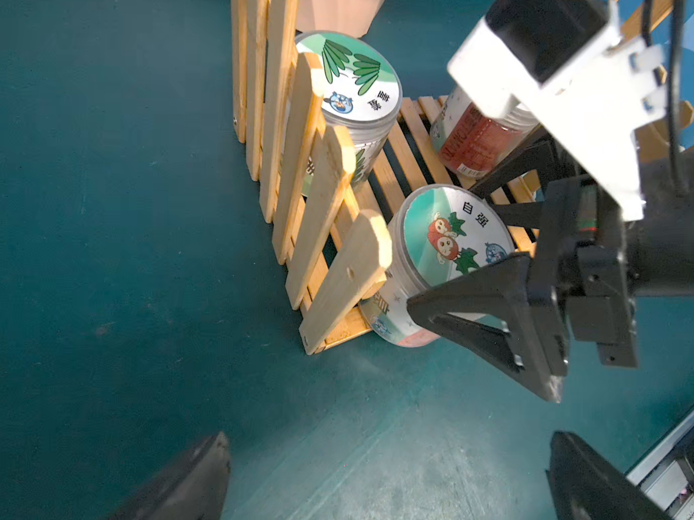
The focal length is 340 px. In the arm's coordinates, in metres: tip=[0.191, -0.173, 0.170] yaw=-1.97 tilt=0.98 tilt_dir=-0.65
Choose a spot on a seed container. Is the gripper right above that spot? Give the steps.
Seed container: pixel (443, 233)
Spot straight below the gripper: (304, 435)
Gap right in the image ~ 0.051 m
Gap up in the image ~ 0.097 m
Image right, in the arm's axes = (cos(yaw), sin(yaw)) = (cos(-1.97), sin(-1.97)) = (-0.389, -0.921)
Image up, in the arm's axes = (-sin(yaw), cos(yaw)) = (0.921, -0.389)
Move = gap right * image right + gap up * image up = 0.051 * (-0.389, -0.921) + 0.097 * (0.921, -0.389) = (0.069, -0.085) m
Target = tip + move = (0.191, -0.173) + (0.069, -0.085) = (0.260, -0.258) m
Length of the move = sqrt(0.069**2 + (-0.085)**2) = 0.109 m
Lined up (within 0.02 m)? 0.109 >= 0.02, so no
